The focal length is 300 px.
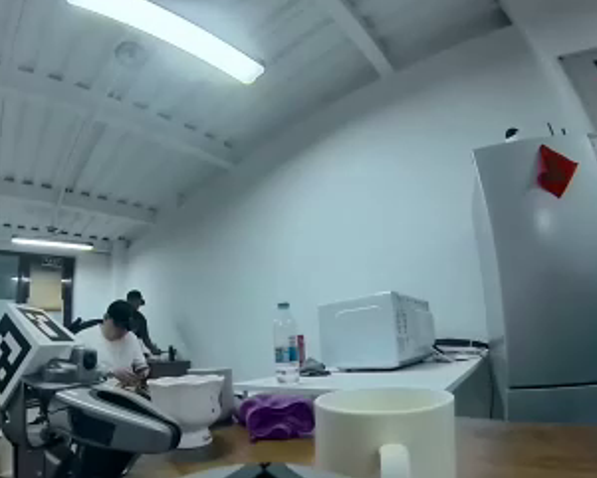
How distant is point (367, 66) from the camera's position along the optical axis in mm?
2117

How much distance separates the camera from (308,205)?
2.205 meters

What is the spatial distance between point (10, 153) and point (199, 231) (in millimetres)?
2091

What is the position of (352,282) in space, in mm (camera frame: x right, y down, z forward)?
(334, 262, 1845)

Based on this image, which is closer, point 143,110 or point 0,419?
point 0,419

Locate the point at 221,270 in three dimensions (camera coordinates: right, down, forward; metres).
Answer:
(-0.693, 0.269, 2.634)

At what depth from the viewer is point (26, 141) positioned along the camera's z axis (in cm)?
221.8

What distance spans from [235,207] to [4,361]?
259.6 cm

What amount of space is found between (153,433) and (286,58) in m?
2.336

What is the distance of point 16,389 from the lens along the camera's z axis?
0.149 meters

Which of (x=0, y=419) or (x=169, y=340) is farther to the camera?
(x=169, y=340)

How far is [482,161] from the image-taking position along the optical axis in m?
1.006

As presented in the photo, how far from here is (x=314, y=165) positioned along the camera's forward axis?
2267 mm

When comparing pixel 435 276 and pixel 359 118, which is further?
pixel 359 118

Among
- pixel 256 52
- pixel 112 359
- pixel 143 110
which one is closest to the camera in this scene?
pixel 112 359

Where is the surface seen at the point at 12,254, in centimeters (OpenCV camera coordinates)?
(-390.3, -4.6, 316.3)

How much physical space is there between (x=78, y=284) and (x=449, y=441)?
4616 mm

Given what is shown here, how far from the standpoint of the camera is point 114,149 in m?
2.585

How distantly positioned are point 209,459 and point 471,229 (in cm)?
164.3

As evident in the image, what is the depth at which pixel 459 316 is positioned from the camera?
4.692 ft

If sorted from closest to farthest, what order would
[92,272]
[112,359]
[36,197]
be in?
[112,359]
[36,197]
[92,272]

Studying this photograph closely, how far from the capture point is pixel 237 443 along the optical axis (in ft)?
1.022

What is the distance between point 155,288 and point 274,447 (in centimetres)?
348.2
